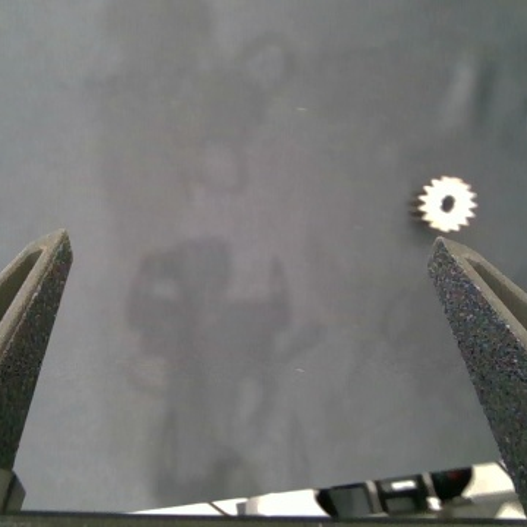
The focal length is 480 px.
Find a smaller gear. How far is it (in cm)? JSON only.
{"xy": [447, 204], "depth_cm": 37.8}
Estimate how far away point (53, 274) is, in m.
0.110
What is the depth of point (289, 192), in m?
0.392
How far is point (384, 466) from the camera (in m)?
0.410
